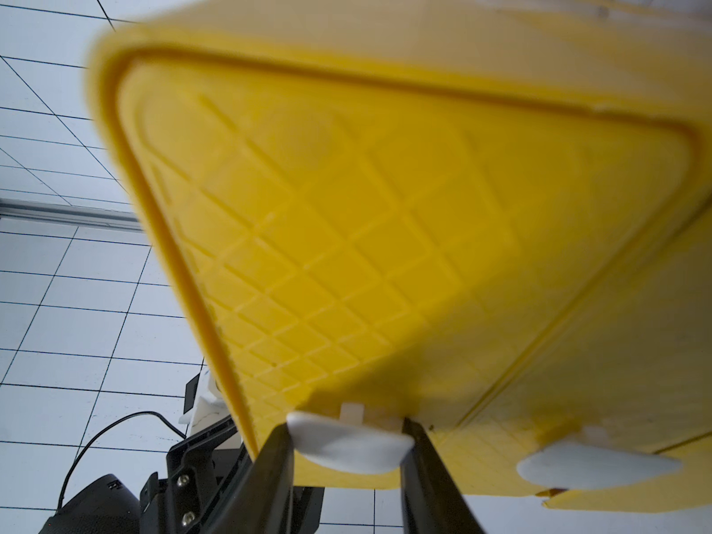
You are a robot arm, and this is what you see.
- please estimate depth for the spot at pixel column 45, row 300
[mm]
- Somewhere near 583 mm.
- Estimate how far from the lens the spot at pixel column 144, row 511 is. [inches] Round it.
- Roughly 7 in from the viewpoint.
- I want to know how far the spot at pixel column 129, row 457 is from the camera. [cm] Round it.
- 50 cm from the camera.
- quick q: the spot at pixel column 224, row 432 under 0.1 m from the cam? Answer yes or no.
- no
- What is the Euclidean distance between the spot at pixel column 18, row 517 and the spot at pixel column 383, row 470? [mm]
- Estimated: 714 mm.
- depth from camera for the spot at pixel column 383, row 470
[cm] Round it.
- 9 cm, roughly.
